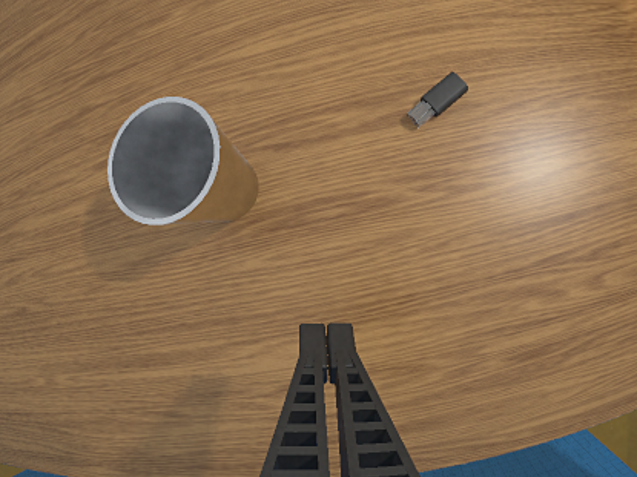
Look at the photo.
Operator: to reach the cup do the jaws go right? Answer yes or no.
Robot: No.
Operator: In this image, is the plug less than 100 mm from the tips of the fingers? Answer yes or no.
Robot: No.
Operator: In which direction and by how much should the end effector translate sideways to align with the spot at (105, 2)?
Robot: Estimate: 201 mm to the left.
Operator: Going 70 mm along the direction the fingers point: short of the cup still? Answer yes or no.
Robot: Yes.
Operator: Tell me the end-effector-frame translation to the spot at (627, 68).
Robot: You'd move 248 mm to the right, 107 mm up and 152 mm forward.
Operator: gripper to the spot at (537, 31): go left or go right?
Robot: Hmm, right.
Operator: How far ahead, along the approach direction, is the spot at (105, 2) from the gripper fingers?
Robot: Approximately 287 mm.
